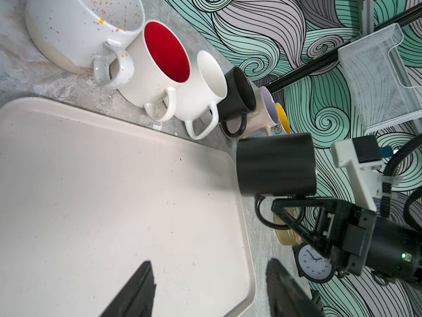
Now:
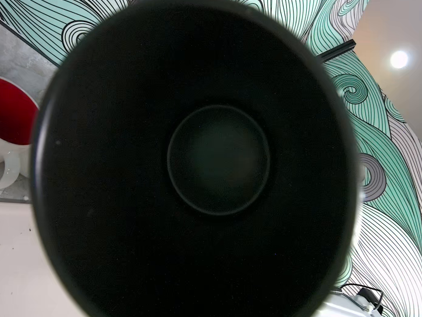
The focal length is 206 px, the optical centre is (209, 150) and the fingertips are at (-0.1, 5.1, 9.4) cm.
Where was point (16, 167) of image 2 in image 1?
[174, 103]
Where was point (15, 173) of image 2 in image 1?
[174, 106]
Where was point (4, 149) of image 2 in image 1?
[166, 84]
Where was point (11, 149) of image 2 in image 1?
[171, 85]
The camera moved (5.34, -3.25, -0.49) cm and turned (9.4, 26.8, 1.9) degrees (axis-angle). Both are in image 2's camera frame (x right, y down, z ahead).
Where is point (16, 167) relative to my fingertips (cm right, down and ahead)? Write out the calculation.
Same point in image 1: (174, 103)
Lens distortion: small
Corrected for the turn = (174, 103) rotated by (-9.4, -26.8, -1.9) degrees = (58, 135)
Disparity in x = 58 − 16 = 42 px
Pixels from centre = 58 − 209 = -151 px
Depth = (focal length × move right − pixels from centre × move ahead) / disparity = (206 × 5.34 − (-151) × (-0.49)) / 42 = (1100.04 − 73.99) / 42 = 1026.05 / 42 = 24.4 cm
Right of the camera ≈ -23.0 cm
Down from the camera ≈ 1.9 cm
Offset = (right, down, depth) − fingertips = (-23.0, 1.9, 24.4) − (-0.1, 5.1, 9.4) = (-22.9, -3.2, 15.0) cm
Is that point where the fingertips would close? no
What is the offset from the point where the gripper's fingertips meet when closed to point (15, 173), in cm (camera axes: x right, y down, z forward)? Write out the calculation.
Same point in image 1: (174, 106)
Lens distortion: small
Corrected for the turn = (174, 106) rotated by (-9.4, -26.8, -1.9) degrees = (58, 138)
Disparity in x = 58 − 15 = 43 px
Pixels from centre = 58 − 209 = -151 px
Depth = (focal length × move right − pixels from centre × move ahead) / disparity = (206 × 5.34 − (-151) × (-0.49)) / 43 = (1100.04 − 73.99) / 43 = 1026.05 / 43 = 23.9 cm
Right of the camera ≈ -22.6 cm
Down from the camera ≈ 2.4 cm
Offset = (right, down, depth) − fingertips = (-22.6, 2.4, 23.9) − (-0.1, 5.1, 9.4) = (-22.5, -2.7, 14.5) cm
Is that point where the fingertips would close? no
